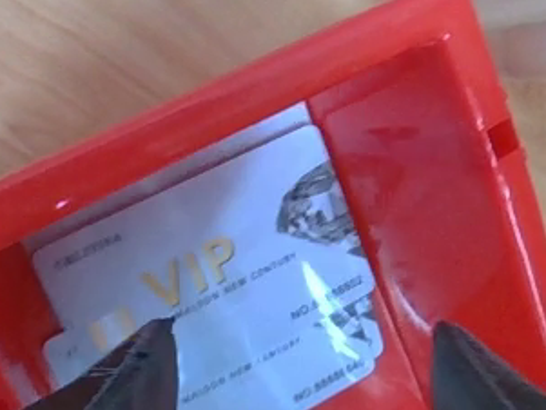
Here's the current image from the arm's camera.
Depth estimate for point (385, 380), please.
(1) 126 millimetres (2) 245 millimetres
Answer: 2
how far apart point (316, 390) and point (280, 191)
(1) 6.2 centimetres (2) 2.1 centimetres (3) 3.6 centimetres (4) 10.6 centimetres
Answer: 1
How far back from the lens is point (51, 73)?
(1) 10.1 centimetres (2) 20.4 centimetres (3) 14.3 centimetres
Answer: 2
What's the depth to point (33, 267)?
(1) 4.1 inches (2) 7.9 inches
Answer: 2
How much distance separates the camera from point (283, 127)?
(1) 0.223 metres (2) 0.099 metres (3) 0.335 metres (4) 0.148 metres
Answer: 1
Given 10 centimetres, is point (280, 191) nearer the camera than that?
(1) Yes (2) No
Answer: 2
